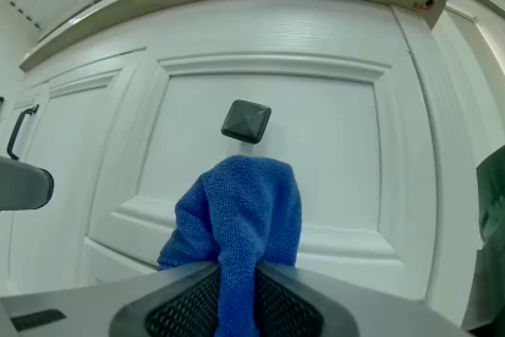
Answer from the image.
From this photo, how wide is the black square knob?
3.0 cm
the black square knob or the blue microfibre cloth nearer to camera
the blue microfibre cloth
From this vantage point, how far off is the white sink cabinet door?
12.6 cm
